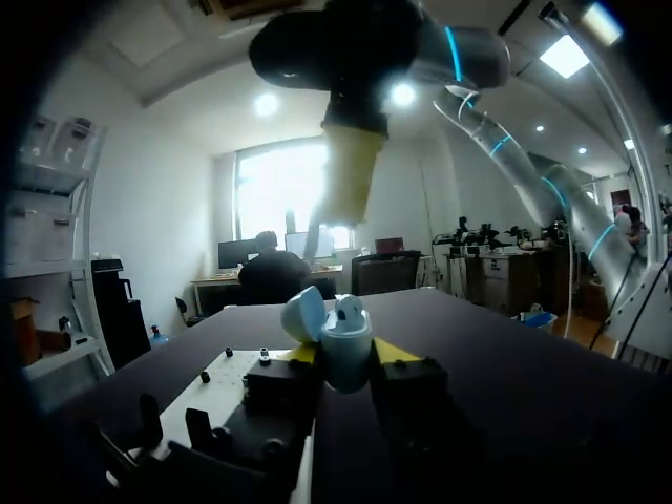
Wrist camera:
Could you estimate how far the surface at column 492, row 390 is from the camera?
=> 0.15 m
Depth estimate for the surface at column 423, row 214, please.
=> 2.80 m
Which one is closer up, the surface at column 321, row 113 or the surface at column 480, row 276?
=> the surface at column 480, row 276
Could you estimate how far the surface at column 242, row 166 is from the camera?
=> 2.71 m
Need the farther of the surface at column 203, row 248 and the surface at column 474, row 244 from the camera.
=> the surface at column 203, row 248
